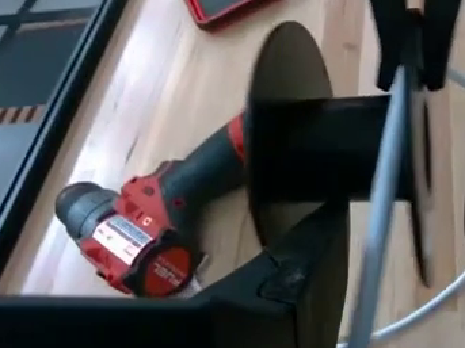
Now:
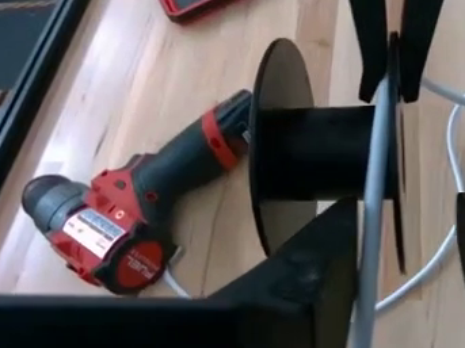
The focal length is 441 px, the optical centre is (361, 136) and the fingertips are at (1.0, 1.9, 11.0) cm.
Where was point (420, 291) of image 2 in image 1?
[455, 302]
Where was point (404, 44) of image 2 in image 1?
[426, 26]
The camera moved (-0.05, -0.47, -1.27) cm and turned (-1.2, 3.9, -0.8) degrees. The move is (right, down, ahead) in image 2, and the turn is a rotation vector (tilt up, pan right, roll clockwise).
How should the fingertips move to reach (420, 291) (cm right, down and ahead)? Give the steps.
Same point in image 1: (455, 302)
Lens distortion: small
With the camera's turn undone = (455, 302) rotated by (1.2, -3.9, 0.8) degrees = (421, 291)
Shift in x = 421 − 420 = 1 px, too small to triangulate
Depth ≈ 33.8 cm
Right of the camera = (x − centre x) × depth ÷ focal length = (420 − 361) × 33.8 ÷ 441 = 4.5 cm
Down from the camera = (y − centre y) × depth ÷ focal length = (291 − 136) × 33.8 ÷ 441 = 11.9 cm
Offset = (right, down, depth) − fingertips = (4.5, 11.9, 33.8) − (1.0, 1.9, 11.0) = (3.5, 10.0, 22.8) cm
Would closing now pinch that exact spot? no
